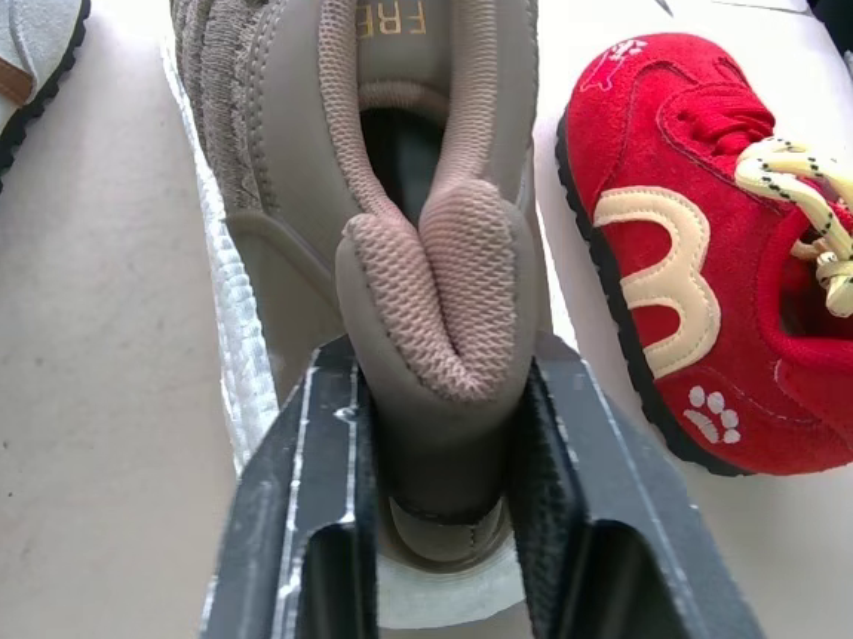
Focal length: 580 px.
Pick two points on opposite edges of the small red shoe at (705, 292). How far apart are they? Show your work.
Actual size: about 15.0 cm
Opposite edges: (705, 40), (705, 466)
Size in pixels = 466 - 40 = 426 px
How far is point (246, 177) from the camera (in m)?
0.096
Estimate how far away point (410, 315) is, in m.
0.066
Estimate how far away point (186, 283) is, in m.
0.167
